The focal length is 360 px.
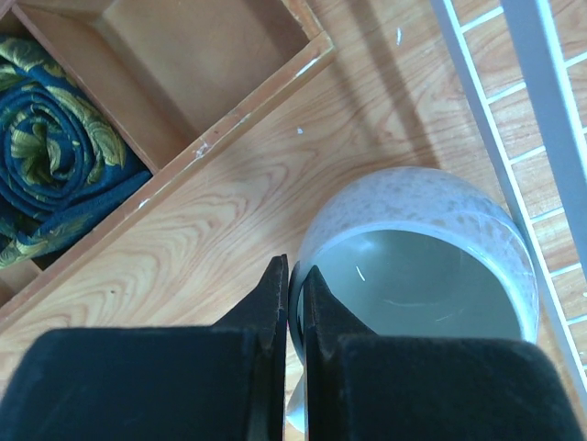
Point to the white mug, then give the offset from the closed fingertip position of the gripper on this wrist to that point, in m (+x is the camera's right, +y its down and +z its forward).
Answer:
[431, 266], offset (0.061, 0.001, 0.013)

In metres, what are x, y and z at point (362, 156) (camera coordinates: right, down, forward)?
(0.033, -0.035, 0.188)

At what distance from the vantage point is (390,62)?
172mm

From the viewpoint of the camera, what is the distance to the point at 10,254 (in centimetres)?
13.9

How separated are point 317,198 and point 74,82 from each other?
12.3cm

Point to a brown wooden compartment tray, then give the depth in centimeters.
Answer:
(230, 120), 14.1 centimeters

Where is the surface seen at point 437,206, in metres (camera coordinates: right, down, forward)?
(0.044, -0.005, 0.112)

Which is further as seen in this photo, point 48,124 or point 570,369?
point 570,369

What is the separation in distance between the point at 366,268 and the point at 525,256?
0.065 metres

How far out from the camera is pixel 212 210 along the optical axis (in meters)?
0.207

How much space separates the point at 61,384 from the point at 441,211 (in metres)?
0.104

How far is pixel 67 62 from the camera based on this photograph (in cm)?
14.1

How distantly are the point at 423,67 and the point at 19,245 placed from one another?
0.190m

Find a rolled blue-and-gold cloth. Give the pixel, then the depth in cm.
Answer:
(55, 138), 16.5 cm

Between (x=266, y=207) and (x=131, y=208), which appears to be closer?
(x=131, y=208)

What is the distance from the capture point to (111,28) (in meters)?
0.176

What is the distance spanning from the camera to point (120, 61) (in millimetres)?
178

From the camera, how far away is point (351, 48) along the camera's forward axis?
6.74 inches

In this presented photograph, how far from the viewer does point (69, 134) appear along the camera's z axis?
15.7 cm

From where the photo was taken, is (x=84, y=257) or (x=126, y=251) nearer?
(x=84, y=257)
